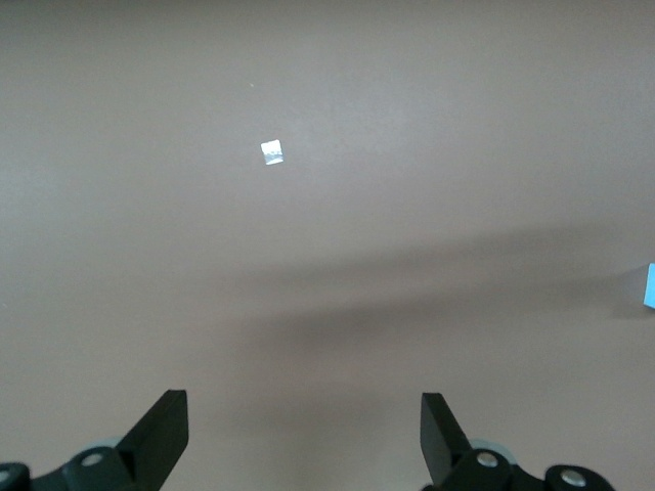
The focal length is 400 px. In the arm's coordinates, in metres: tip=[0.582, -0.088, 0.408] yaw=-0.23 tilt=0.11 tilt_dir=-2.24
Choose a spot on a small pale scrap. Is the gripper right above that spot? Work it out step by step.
Small pale scrap: at (271, 148)
Going straight down, the gripper lands at: (336, 239)
Offset right in the picture: about -0.089 m
Offset up in the picture: about 0.129 m
Picture right, in the arm's axes = (cos(yaw), sin(yaw)) = (cos(-0.23), sin(-0.23)) = (0.974, -0.228)
Picture up, in the arm's axes = (-sin(yaw), cos(yaw)) = (0.228, 0.974)
Move = offset right * picture right + offset up * picture up = -0.089 * (0.974, -0.228) + 0.129 * (0.228, 0.974) = (-0.057, 0.146) m
Goal = tip + move = (0.582, -0.088) + (-0.057, 0.146) = (0.525, 0.058) m
Distance to move = sqrt((-0.057)^2 + 0.146^2) = 0.157 m
Lined up (within 0.02 m)? 0.157 >= 0.02, so no
